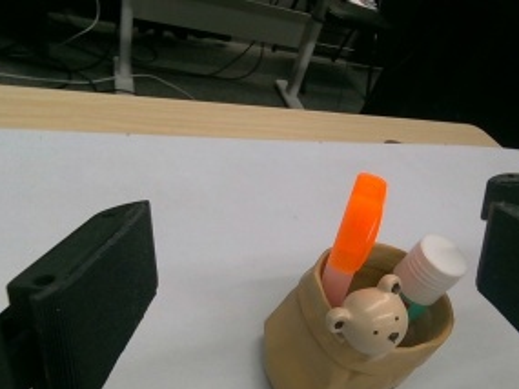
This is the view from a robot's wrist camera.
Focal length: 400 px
teleop here, will the orange highlighter fit between the pads at 3 cm open? Format: JSON Answer: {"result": true}
What is the longest measurement of the orange highlighter in cm? Roughly is fine. Format: JSON Answer: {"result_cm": 6}
Roughly how far is the tan bear-faced pen cup at (x=330, y=380) from the orange highlighter at (x=359, y=226) in the actual scene in cm? Roughly is fine. Format: JSON Answer: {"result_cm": 8}
